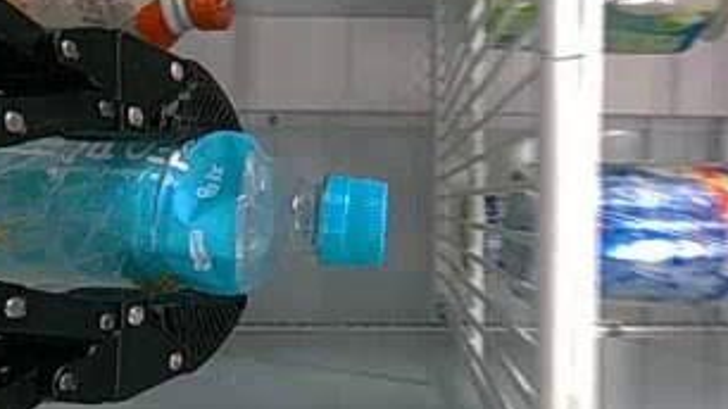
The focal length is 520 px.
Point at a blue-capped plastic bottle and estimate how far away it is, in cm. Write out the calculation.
Pixel: (153, 215)
Opposite edges: (180, 143), (180, 286)
Apparent size = 286 - 143 = 143 px
Actual size ≈ 4.5 cm
Depth = focal length × actual size / apparent size = 520 × 4.5 / 143 = 16.4 cm
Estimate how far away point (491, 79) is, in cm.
22.6
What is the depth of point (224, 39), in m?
0.456
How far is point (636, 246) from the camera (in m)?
0.170
